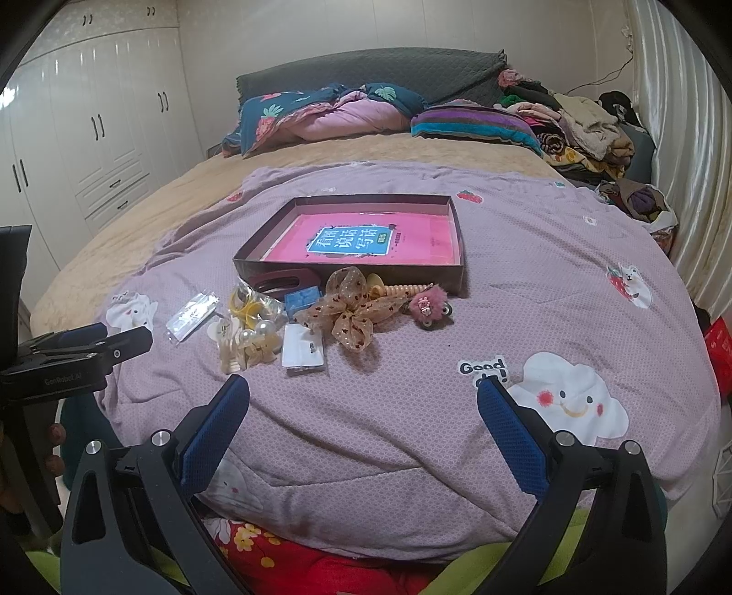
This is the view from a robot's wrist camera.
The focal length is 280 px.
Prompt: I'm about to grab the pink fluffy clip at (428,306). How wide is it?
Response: Approx. 0.040 meters.

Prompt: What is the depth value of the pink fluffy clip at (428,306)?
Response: Approx. 0.278 meters.

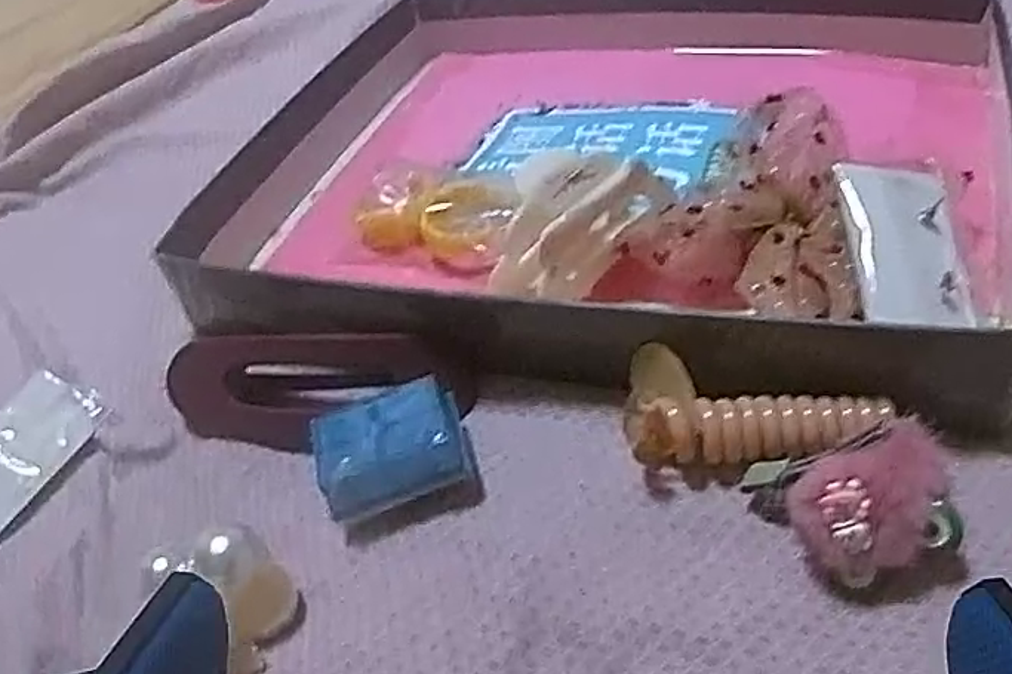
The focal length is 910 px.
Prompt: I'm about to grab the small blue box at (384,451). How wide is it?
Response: Approx. 0.045 meters.

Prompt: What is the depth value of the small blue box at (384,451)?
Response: Approx. 0.253 meters.

